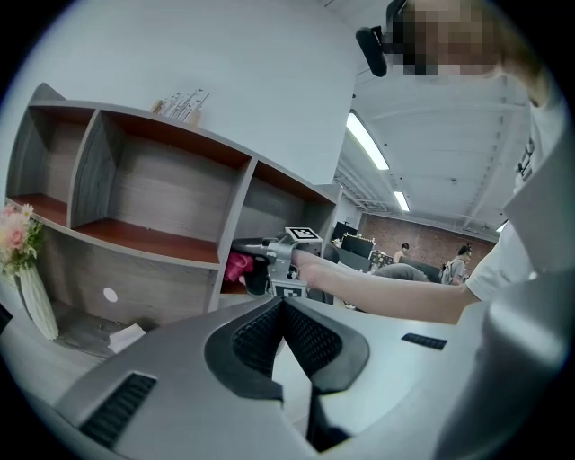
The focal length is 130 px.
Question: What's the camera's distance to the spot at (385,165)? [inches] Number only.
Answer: 68.5

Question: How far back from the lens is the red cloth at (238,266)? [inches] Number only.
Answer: 9.7

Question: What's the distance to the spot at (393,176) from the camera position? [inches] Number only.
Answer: 104.9

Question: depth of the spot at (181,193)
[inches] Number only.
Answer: 10.7

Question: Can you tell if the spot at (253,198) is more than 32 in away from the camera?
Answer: no

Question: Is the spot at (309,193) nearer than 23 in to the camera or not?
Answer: yes

